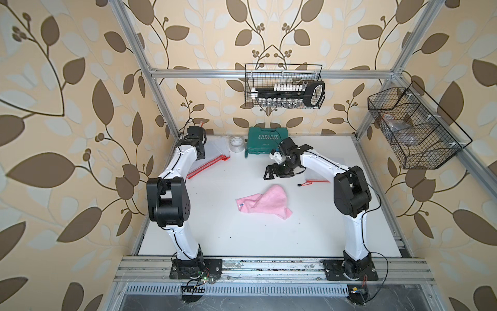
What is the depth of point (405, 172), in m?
0.887
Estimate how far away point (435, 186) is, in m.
0.739
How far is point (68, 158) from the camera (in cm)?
56.1
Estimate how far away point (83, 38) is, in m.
0.609
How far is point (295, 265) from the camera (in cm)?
76.6
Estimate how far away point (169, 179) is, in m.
0.512
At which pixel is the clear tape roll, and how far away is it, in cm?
(236, 144), 116.8 cm
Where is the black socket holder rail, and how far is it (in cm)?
(280, 95), 86.0 cm
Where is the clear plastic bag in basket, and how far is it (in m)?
(403, 133), 0.713 m
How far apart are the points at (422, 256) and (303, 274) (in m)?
0.510
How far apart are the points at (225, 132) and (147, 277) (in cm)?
83.9
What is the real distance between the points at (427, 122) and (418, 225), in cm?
43.7
